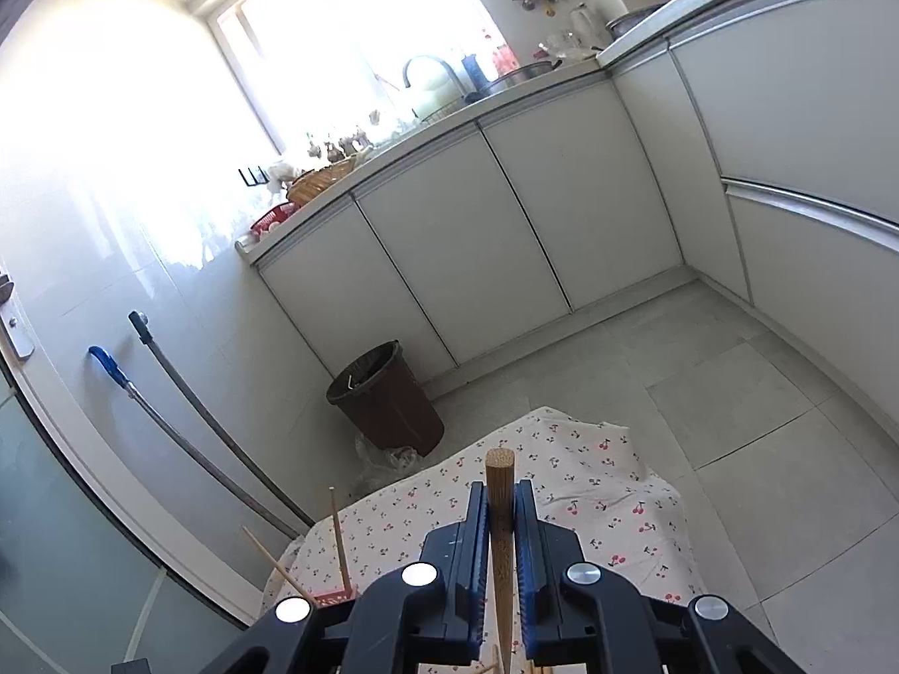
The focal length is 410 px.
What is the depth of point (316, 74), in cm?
127.0
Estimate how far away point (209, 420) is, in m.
0.665
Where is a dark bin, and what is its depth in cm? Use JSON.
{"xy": [377, 392], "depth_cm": 104.7}
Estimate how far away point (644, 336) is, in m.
1.137
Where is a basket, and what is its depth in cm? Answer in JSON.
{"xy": [311, 182], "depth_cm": 106.7}
